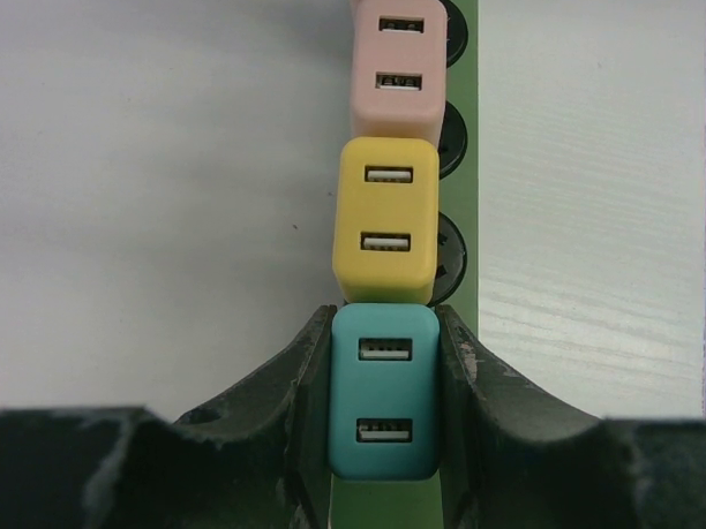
> Which is closer, the green power strip near (370, 505) or the yellow plug near (384, 249), to the gripper fingertips?
The yellow plug.
> With 4 inches more along my pointing direction, would I still be short of the pink adapter near (402, 21)? Return a boolean.
False
> distance from fingertips to the teal plug near (384, 424) (inches)?
1.7 inches.
